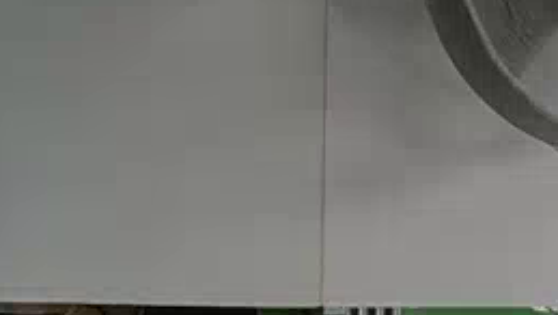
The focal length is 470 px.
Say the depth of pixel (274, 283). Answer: 412 millimeters
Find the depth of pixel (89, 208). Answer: 411 millimeters
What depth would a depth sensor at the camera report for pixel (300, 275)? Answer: 411 millimeters
